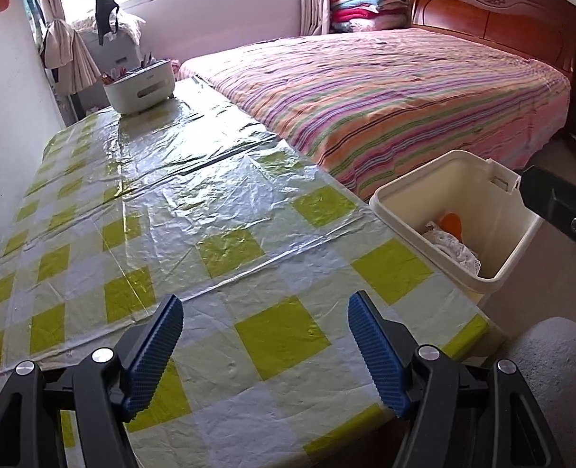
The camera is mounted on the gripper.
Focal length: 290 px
(1) Is the point at (284, 297) nearer the camera than the point at (281, 113), or is it the reverse? Answer in JSON.
Solution: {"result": "point at (284, 297)"}
(2) what depth is the point at (255, 275) at
(Unit: cm) Answer in JSON.
Solution: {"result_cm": 26}
(3) Would you say the point at (236, 173) or the point at (292, 307) is farther from the camera? Answer in JSON.
Solution: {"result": "point at (236, 173)"}
(4) If you measured straight from the point at (281, 113) to the point at (284, 297) with a ruler, what would you get, in cm? Answer in JSON.
Solution: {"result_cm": 44}
(5) Along the viewing direction, how far away is the point at (255, 219), in cm? Answer in JSON.
Solution: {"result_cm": 31}
